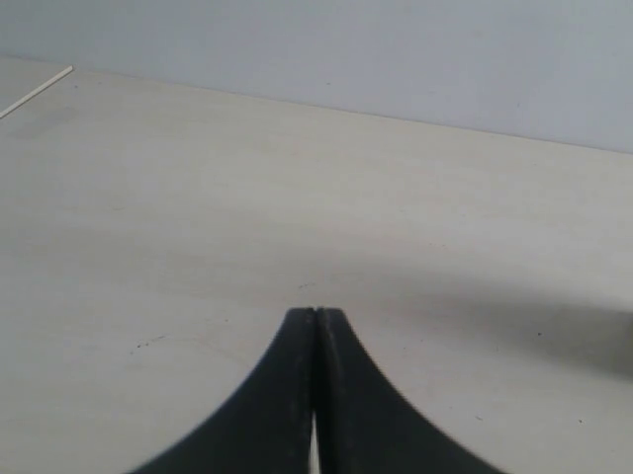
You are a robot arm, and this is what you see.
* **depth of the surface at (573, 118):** 656 millimeters
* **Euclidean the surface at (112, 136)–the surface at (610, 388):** 528 millimeters
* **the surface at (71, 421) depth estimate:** 281 millimeters
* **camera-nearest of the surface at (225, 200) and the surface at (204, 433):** The surface at (204, 433)
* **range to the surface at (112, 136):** 555 millimeters
